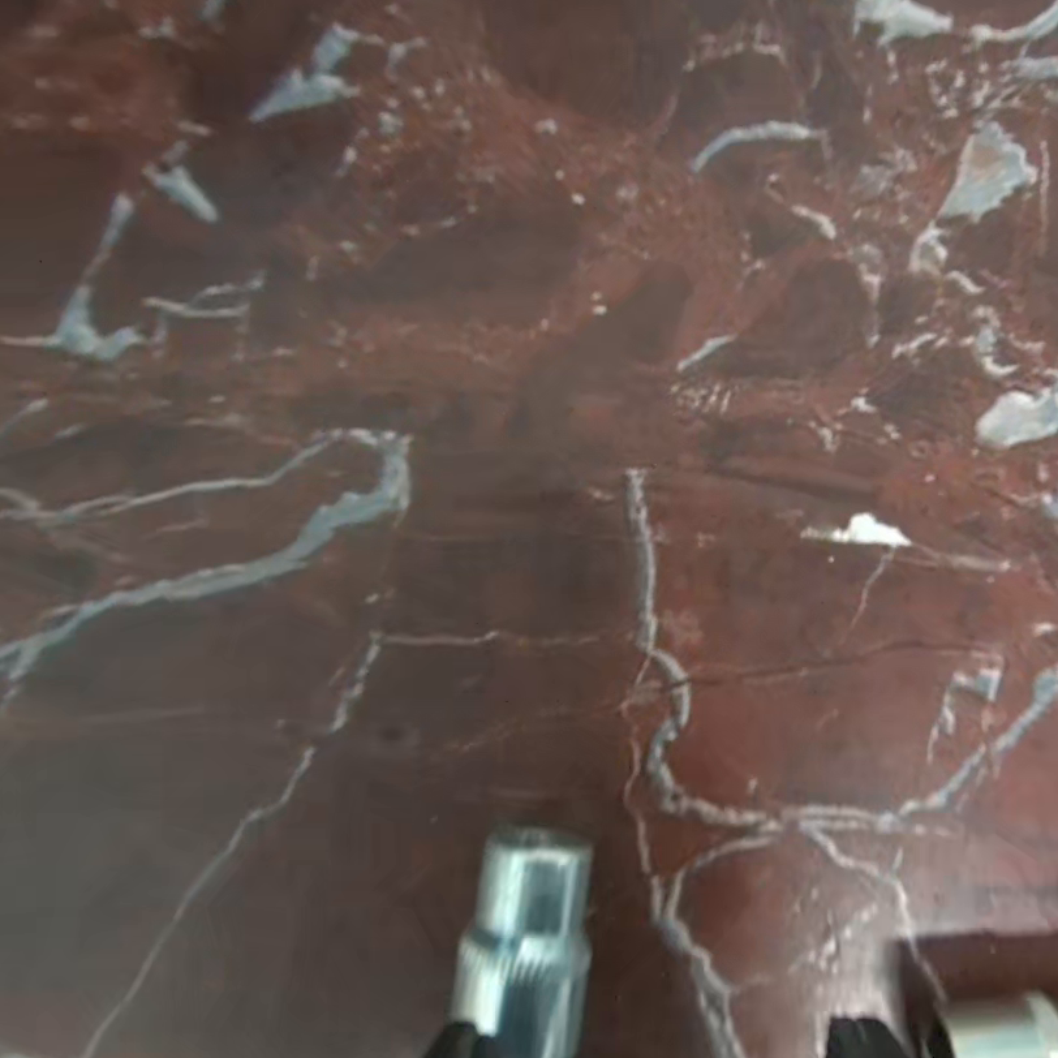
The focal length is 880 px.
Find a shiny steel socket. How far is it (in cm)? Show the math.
Position in the image: (527, 957)
Edges: (461, 943), (589, 959)
Span in pixels = sqrt((589 - 461)^2 + (959 - 943)^2) = 129 px
True span: about 1.6 cm
Depth = focal length * true span / span in pixels = 880 * 1.6 / 129 = 10.9 cm
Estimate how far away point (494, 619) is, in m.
0.120
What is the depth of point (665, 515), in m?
0.120
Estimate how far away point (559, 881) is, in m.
0.108
